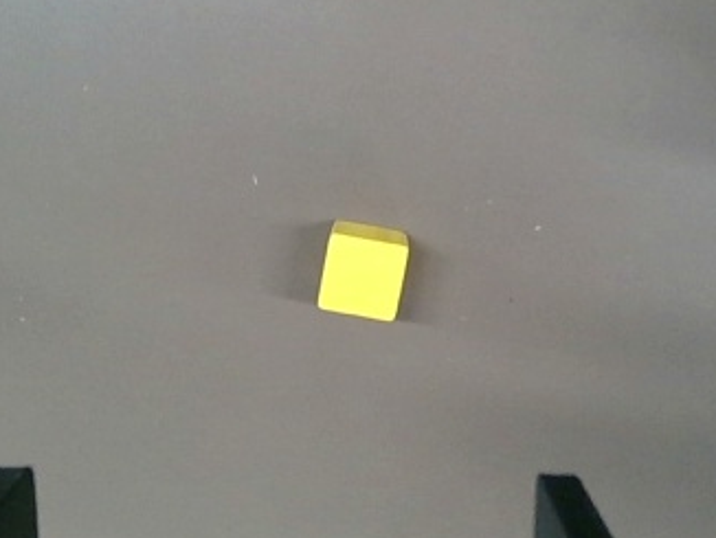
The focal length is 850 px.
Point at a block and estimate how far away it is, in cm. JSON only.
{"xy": [365, 271], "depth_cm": 53.0}
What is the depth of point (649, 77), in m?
0.546
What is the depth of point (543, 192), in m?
0.562
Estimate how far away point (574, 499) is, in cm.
13.3
